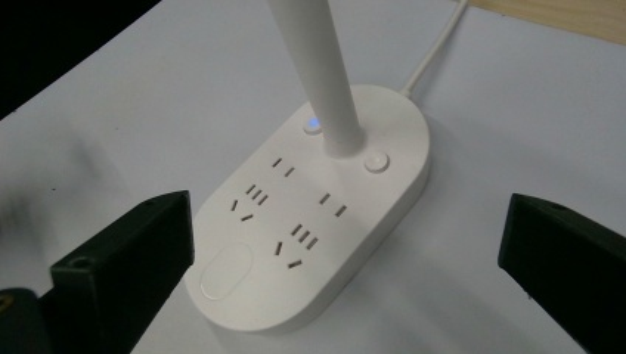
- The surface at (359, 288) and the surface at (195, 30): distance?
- about 349 mm
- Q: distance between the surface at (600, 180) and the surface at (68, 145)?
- about 452 mm
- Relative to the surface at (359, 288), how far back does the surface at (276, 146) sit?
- about 28 mm
